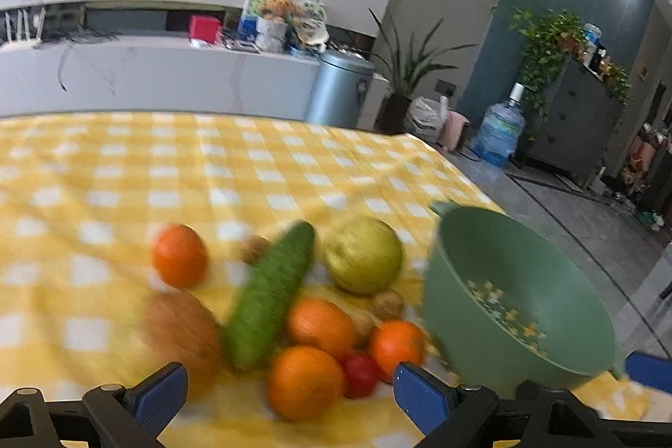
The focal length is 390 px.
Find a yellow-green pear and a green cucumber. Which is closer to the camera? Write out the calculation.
Yellow-green pear: pixel (364, 255), depth ~ 29.0 cm
Green cucumber: pixel (270, 296), depth ~ 25.1 cm
Depths: 25.1 < 29.0
Answer: green cucumber
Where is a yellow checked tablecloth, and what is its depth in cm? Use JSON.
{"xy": [29, 220], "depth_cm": 29.0}
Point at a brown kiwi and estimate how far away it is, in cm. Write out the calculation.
Pixel: (184, 331)
Opposite edges: (146, 301), (219, 371)
Span in pixels = sqrt((219 - 146)**2 + (371 - 301)**2) = 101 px
Actual span ~ 5.4 cm
Distance = focal length * actual span / span in pixels = 390 * 5.4 / 101 = 20.9 cm
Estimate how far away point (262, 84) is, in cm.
161.0
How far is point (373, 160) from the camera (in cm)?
56.5
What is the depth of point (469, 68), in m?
2.099
